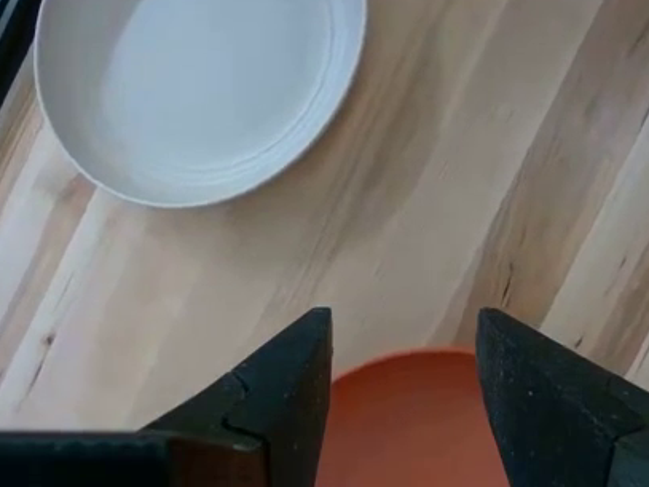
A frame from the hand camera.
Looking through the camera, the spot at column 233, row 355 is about 0.29 metres away.
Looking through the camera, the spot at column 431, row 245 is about 0.27 metres away.
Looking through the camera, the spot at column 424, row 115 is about 0.27 metres away.
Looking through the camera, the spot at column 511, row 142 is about 0.26 metres away.
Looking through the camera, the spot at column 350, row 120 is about 0.29 metres away.
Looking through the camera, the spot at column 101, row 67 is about 0.33 metres away.
